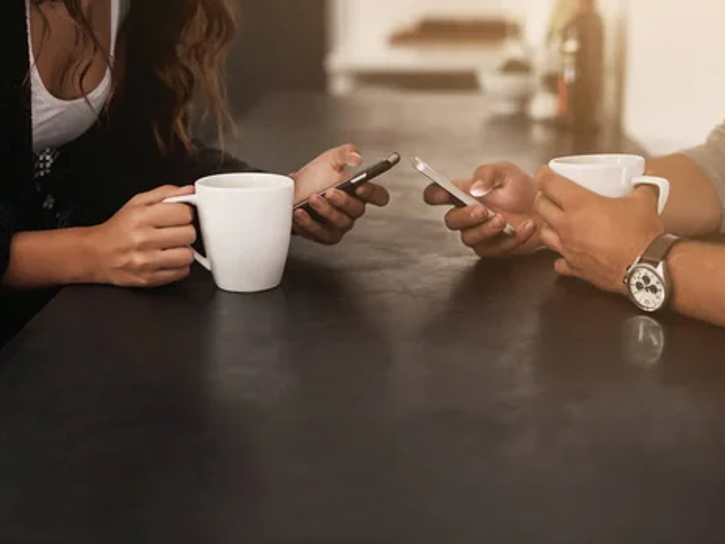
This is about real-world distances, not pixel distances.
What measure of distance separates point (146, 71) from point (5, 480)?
0.95 m

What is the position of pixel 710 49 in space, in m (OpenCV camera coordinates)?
(0.61, -0.39, 1.74)

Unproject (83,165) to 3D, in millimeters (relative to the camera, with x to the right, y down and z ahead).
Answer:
(-378, -144, 1359)

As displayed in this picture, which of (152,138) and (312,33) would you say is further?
(312,33)

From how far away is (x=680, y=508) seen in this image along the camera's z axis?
20.3 inches

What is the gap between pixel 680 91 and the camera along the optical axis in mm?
1884

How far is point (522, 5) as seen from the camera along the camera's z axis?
12.8 ft

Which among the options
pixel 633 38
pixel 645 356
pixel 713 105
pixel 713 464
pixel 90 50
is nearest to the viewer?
pixel 713 464

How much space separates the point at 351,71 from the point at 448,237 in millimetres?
2772

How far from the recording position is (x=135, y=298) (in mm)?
925

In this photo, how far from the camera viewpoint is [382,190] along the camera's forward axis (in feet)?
3.81

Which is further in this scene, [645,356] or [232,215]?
[232,215]

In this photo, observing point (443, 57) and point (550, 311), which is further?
point (443, 57)

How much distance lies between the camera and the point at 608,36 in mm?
2285

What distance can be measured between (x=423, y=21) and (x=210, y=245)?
11.7 ft

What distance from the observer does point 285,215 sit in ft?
3.12

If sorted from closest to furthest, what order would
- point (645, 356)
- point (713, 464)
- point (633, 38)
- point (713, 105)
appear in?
point (713, 464) → point (645, 356) → point (713, 105) → point (633, 38)

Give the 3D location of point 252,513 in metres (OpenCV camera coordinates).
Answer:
(-0.06, 0.12, 0.51)

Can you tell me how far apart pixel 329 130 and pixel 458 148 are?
328 millimetres

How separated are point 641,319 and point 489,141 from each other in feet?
3.62

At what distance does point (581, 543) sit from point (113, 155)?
1.05 metres

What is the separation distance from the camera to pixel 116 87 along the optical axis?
1.33m

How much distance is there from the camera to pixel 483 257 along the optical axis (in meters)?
1.08
